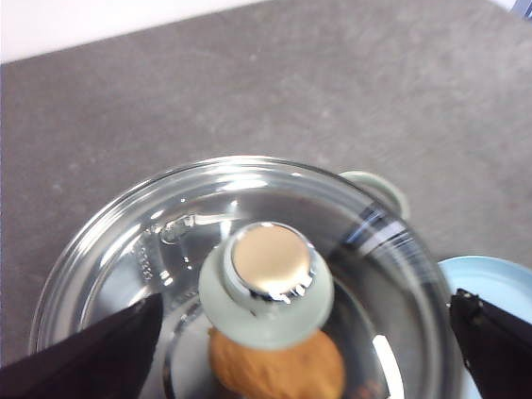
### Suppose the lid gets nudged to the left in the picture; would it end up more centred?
No.

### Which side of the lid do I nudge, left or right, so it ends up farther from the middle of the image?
Right.

